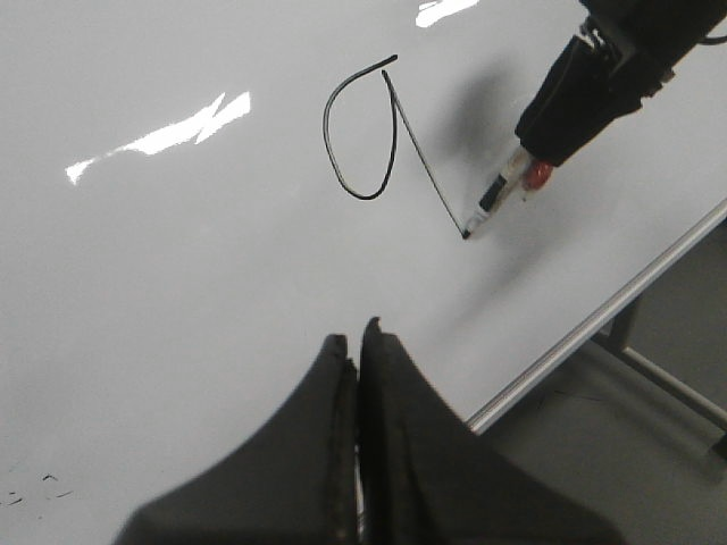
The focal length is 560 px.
> The spot at (298, 68) is how far from the camera?
It's 0.373 meters away.
> Is the distance from the camera to the spot at (127, 109) smaller than the distance from the camera to the metal stand leg at (665, 380)? (yes/no)
yes
> For this image, determine the depth of the spot at (257, 22).
I'd say 0.358 meters.
> Range to the spot at (638, 162)?
0.518 meters from the camera.
> Camera distance of the spot at (644, 432)?
Looks like 1.263 meters.
> From the camera, how far is the spot at (395, 438)?
About 0.083 meters from the camera.
> Give the depth of the spot at (682, 477) relative to the camera.
The depth is 1.191 meters.
> What is the distance between the spot at (638, 162) and the metal stand leg at (665, 380), measured point to point?
Estimated: 0.984 meters.
